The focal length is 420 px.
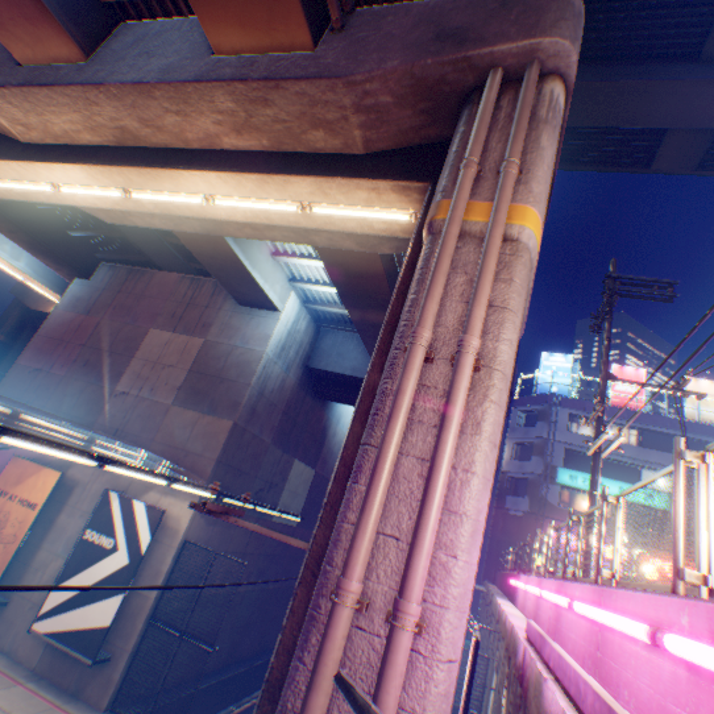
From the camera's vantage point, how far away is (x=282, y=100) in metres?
7.37

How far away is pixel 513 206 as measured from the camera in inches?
211

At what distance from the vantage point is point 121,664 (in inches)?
535

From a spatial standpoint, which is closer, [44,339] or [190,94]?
[190,94]

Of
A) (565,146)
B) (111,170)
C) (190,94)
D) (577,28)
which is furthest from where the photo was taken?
(565,146)

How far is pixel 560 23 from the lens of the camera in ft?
19.7

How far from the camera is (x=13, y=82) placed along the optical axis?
31.2ft

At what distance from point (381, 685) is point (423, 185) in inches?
270

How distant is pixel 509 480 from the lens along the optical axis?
3576cm

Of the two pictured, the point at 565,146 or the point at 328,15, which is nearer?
the point at 328,15

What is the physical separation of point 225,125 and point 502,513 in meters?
34.9

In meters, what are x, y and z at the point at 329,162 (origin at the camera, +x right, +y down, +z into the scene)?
(-0.49, -3.73, 8.01)

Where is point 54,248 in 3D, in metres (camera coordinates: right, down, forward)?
(-13.86, -5.04, 20.12)

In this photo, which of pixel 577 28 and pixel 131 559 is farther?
pixel 131 559

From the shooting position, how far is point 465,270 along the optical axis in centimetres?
525

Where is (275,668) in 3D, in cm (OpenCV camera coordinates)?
(-84, 329, 462)

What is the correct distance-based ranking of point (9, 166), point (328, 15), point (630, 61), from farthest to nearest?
point (630, 61) → point (9, 166) → point (328, 15)

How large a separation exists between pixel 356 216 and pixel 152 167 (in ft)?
15.4

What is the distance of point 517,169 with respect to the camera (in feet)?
17.5

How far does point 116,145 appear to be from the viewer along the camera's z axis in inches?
396

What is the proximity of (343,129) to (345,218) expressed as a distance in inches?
67.5

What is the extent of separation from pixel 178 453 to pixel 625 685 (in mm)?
15848

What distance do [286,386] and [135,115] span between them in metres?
12.4
